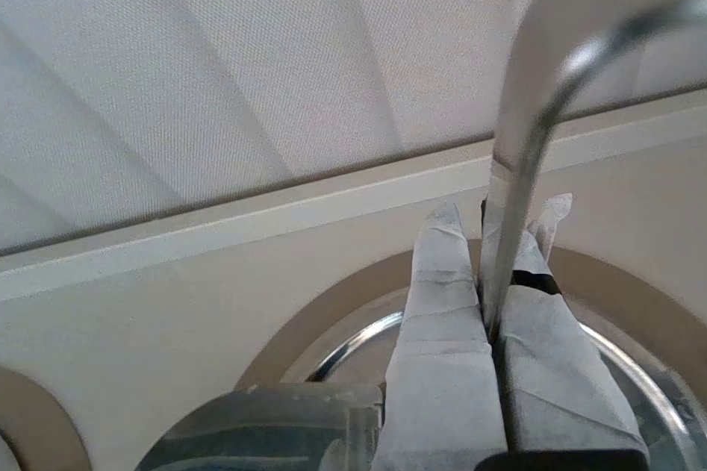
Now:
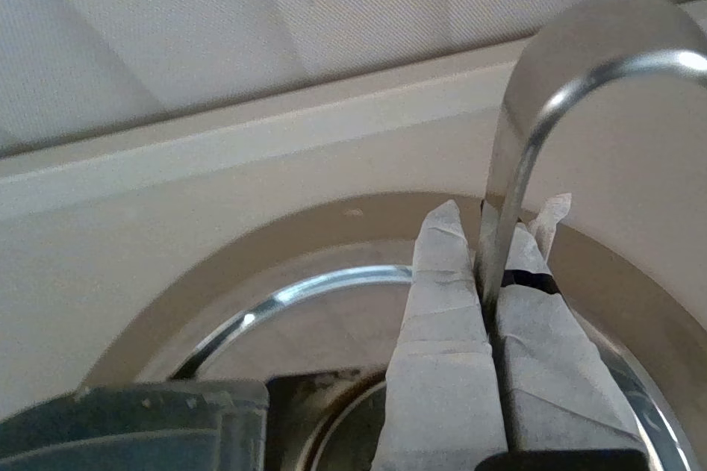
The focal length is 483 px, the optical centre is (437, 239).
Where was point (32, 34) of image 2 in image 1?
[214, 127]
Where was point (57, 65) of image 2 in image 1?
[224, 147]
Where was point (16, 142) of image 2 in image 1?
[178, 204]
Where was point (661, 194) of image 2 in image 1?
[684, 239]
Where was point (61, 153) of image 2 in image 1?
[214, 211]
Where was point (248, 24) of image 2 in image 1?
[364, 115]
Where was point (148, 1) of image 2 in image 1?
[298, 102]
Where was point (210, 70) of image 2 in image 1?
[331, 148]
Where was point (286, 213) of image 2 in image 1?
[383, 256]
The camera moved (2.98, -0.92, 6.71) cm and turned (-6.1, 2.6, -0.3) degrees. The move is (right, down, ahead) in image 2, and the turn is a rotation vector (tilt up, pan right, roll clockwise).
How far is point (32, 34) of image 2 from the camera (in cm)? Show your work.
In image 1: (214, 127)
Lens distortion: small
With the camera's turn undone = (214, 127) rotated by (6.1, -2.6, 0.3) degrees = (180, 67)
Shift in x = 180 − 32 = 148 px
Pixels from centre = 180 − 437 = -257 px
Depth = (focal length × move right − pixels from centre × move ahead) ÷ shift = (483 × 2.98 − (-257) × 6.71) ÷ 148 = (1439.34 − (-1724.47)) ÷ 148 = 3163.81 ÷ 148 = 21.4 cm
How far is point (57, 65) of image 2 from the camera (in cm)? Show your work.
In image 1: (224, 147)
Lens distortion: small
With the camera's turn undone = (224, 147) rotated by (6.1, -2.6, 0.3) degrees = (192, 88)
Shift in x = 192 − 57 = 135 px
Pixels from centre = 192 − 437 = -245 px
Depth = (focal length × move right − pixels from centre × move ahead) ÷ shift = (483 × 2.98 − (-245) × 6.71) ÷ 135 = (1439.34 − (-1643.95)) ÷ 135 = 3083.29 ÷ 135 = 22.8 cm
